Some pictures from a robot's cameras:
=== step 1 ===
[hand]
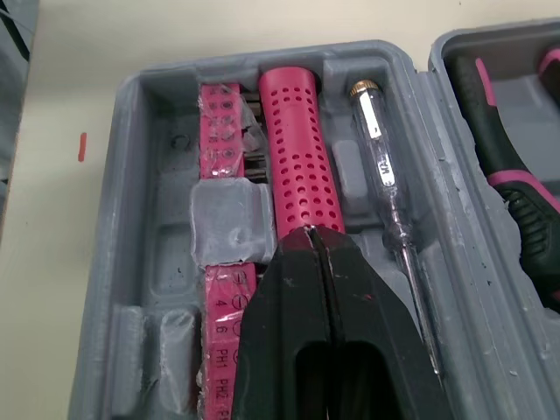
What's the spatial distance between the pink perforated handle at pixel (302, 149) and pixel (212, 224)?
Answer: 4.2 cm
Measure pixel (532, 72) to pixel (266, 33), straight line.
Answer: 12.3 cm
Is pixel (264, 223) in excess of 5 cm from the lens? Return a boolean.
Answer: true
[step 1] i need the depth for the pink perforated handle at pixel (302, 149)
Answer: 12.3 cm
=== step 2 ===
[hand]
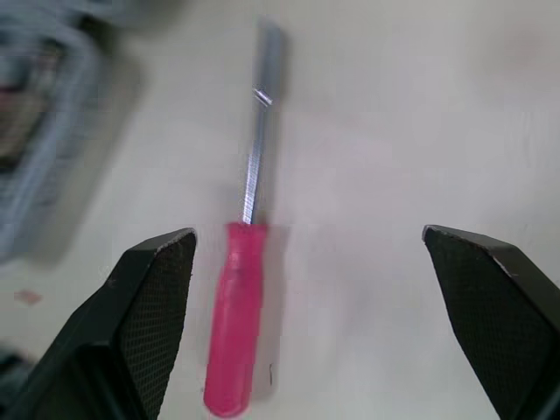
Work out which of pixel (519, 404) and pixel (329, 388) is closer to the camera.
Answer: pixel (519, 404)
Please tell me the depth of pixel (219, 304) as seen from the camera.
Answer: 15.3 cm
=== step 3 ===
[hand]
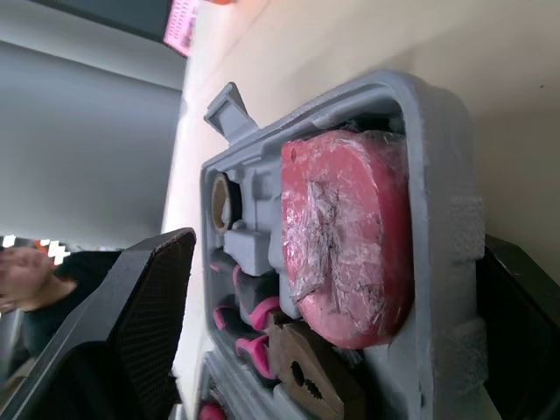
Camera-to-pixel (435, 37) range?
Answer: 10.7 cm
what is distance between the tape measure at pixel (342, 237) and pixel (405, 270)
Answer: 1.6 cm
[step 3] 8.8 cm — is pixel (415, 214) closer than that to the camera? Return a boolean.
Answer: true
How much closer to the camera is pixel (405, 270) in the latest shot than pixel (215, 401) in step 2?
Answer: 8.3 cm
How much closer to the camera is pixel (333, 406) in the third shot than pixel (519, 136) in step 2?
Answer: 4.1 cm
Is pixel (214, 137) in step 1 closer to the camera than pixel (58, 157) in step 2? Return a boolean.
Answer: true
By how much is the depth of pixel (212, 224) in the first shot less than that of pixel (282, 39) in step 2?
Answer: 3.7 cm
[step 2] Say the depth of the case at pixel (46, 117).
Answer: 14.9 cm
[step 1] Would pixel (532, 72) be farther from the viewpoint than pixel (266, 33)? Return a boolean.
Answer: false
